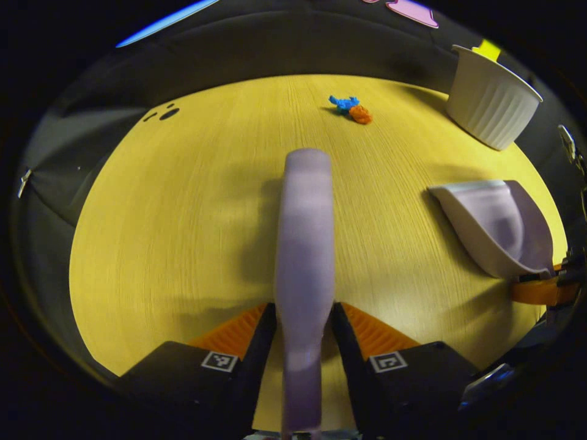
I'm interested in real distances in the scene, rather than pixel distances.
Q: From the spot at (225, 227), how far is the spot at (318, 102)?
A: I get 272 millimeters.
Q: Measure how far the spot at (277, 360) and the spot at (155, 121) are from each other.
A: Around 532 millimeters.
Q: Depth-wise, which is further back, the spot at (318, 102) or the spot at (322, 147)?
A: The spot at (318, 102) is deeper.
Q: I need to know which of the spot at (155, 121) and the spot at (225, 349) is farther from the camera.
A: I'd go with the spot at (155, 121).
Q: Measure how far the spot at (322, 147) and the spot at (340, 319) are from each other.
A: Straight line: 203 millimeters.
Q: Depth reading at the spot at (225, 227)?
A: The depth is 175 millimeters.
